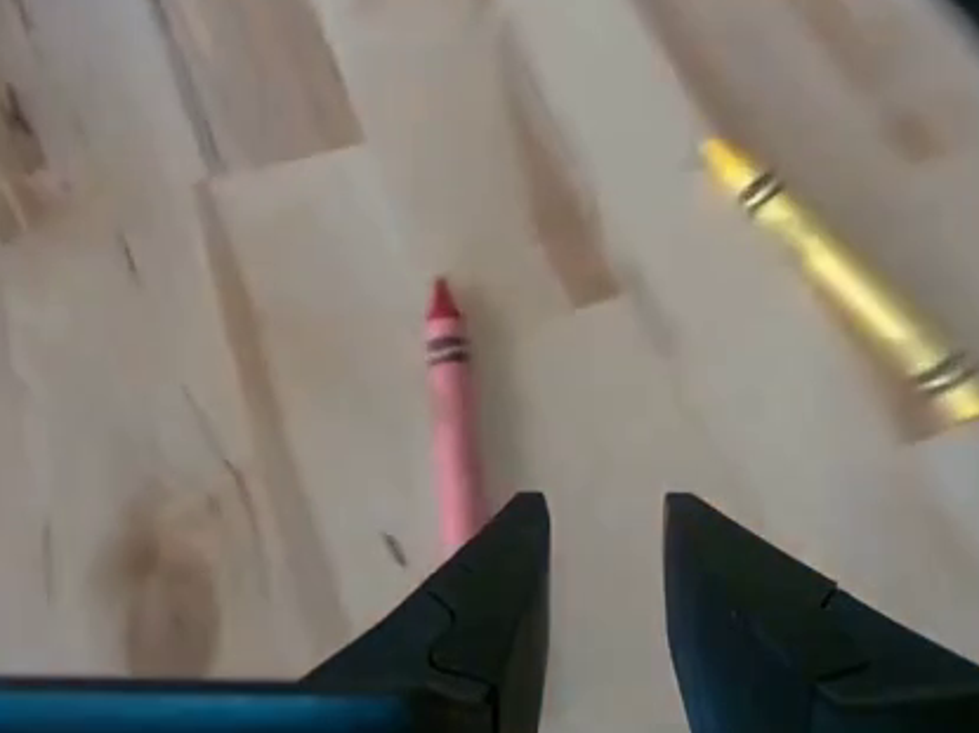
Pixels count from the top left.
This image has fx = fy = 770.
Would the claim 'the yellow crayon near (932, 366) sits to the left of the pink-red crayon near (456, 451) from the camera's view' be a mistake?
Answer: Yes
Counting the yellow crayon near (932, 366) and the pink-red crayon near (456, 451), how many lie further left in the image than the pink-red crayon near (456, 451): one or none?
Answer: None
